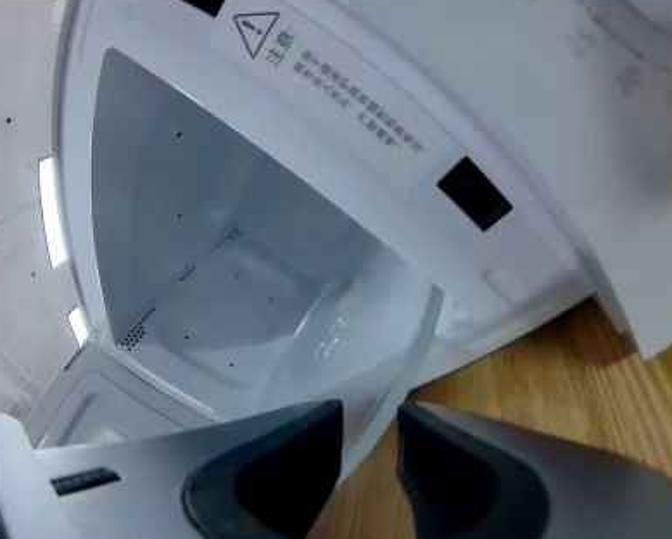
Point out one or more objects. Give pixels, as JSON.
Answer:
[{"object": "plate", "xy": [329, 341]}]

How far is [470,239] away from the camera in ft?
0.243

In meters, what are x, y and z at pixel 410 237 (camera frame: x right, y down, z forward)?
(0.023, -0.010, 0.080)

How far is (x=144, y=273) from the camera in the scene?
242 mm

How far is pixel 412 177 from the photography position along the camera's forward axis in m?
0.069

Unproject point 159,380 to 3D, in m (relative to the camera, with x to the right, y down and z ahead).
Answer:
(-0.187, 0.114, 0.240)

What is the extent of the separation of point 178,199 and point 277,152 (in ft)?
0.732

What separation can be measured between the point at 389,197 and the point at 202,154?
0.756 ft

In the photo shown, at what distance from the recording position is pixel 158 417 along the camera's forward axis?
0.727 feet

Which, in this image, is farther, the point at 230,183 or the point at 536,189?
the point at 230,183

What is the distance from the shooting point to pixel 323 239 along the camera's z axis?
389mm

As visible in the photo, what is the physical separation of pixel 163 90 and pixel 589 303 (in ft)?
0.757

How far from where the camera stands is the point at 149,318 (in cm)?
26.5

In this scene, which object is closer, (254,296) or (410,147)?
(410,147)

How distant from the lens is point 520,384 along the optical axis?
95 mm

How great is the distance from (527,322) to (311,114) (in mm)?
106

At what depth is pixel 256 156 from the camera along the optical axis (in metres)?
0.321

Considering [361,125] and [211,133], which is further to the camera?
[211,133]
